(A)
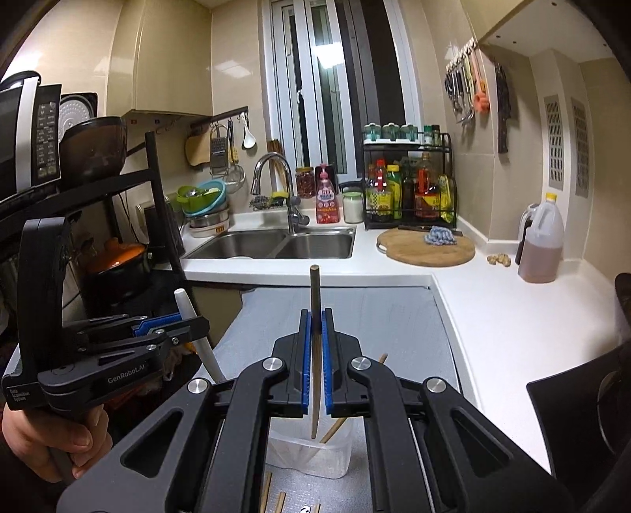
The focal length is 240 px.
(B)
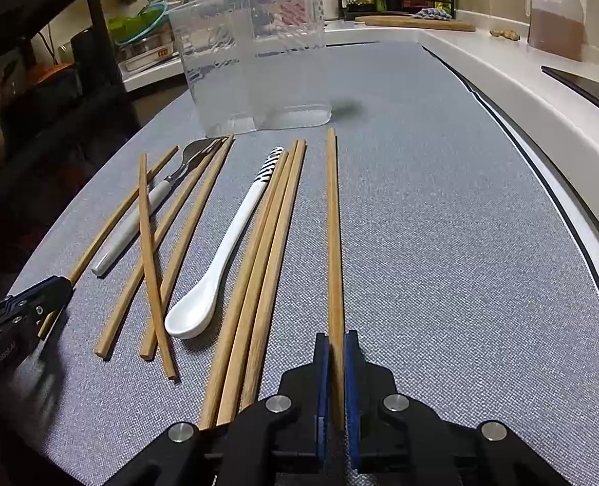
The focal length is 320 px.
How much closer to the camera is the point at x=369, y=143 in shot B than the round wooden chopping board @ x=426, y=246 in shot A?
47.5 centimetres
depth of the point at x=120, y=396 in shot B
12.3 centimetres
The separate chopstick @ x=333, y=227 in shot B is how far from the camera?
17.8 centimetres
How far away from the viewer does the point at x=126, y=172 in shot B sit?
31.0 centimetres
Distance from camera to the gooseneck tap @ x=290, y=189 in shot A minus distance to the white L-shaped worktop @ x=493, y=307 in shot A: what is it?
60.6 centimetres
